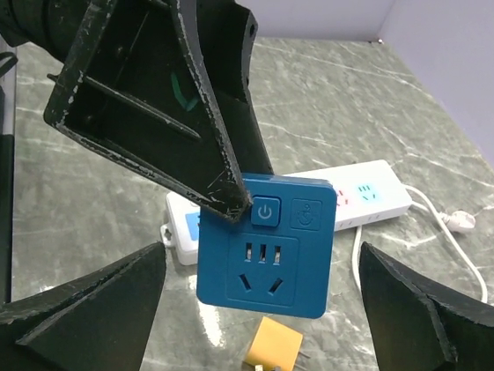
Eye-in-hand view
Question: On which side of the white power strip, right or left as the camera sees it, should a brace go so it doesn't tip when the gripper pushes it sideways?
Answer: Right

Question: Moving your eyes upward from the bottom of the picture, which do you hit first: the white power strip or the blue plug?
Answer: The blue plug

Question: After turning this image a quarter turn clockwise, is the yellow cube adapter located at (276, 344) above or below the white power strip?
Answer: Above

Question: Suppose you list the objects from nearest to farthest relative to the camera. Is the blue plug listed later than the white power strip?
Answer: No

